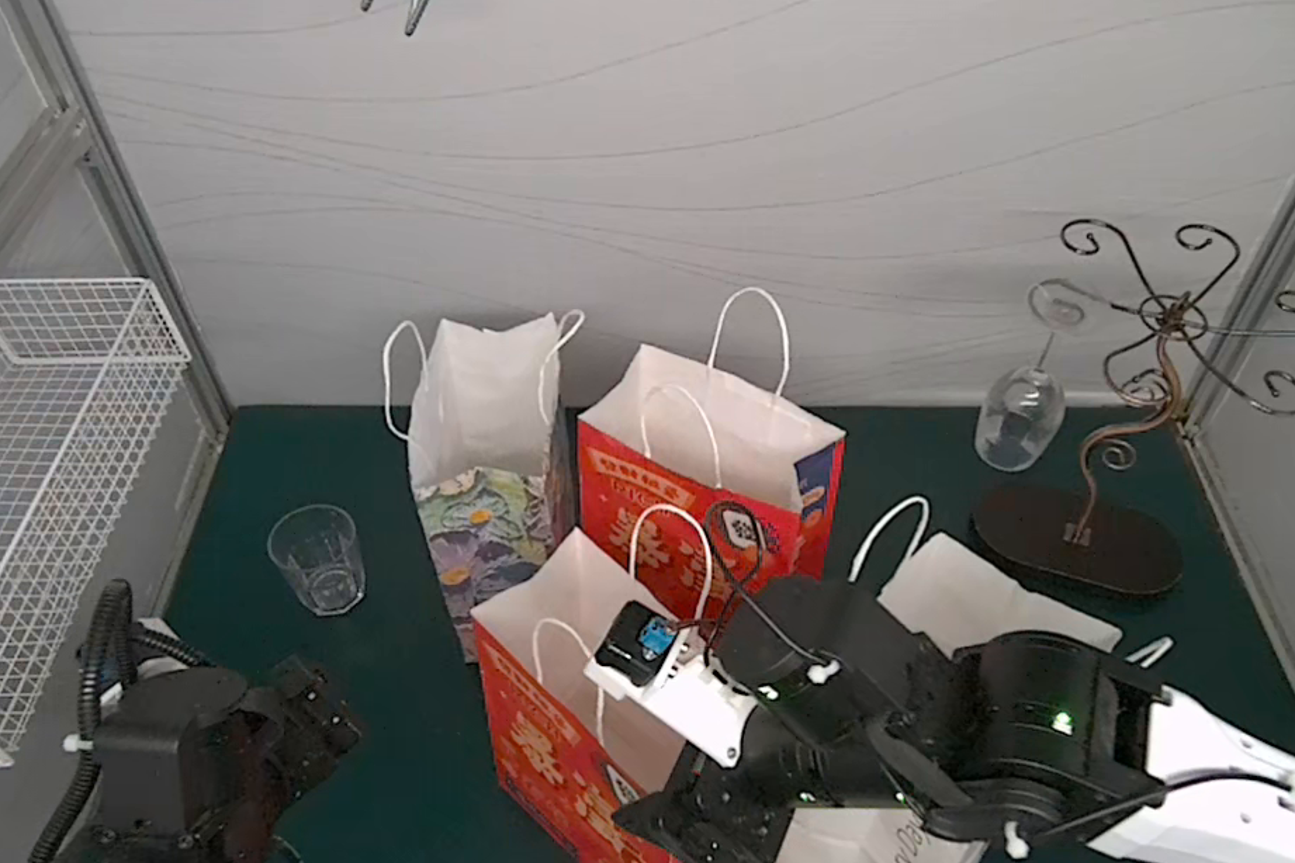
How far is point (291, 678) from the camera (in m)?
0.619
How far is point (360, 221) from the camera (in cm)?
106.4
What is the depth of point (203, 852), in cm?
47.4
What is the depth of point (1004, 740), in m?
0.416
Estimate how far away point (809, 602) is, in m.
0.442
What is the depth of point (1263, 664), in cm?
102.0
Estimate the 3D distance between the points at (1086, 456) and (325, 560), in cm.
77.7
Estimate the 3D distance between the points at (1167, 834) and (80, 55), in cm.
103.8
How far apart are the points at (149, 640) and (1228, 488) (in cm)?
116.8
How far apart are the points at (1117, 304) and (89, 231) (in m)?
0.965
